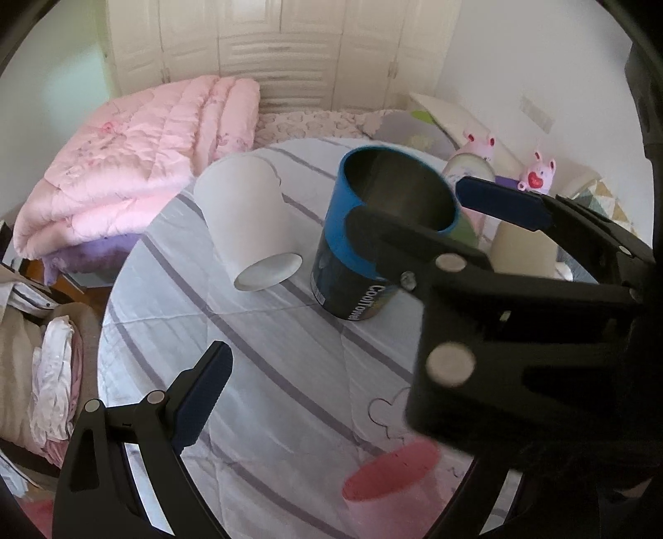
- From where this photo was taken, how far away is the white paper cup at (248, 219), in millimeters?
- 158 millimeters
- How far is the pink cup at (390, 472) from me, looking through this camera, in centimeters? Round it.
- 13 centimeters
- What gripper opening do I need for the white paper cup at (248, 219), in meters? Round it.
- 0.06 meters
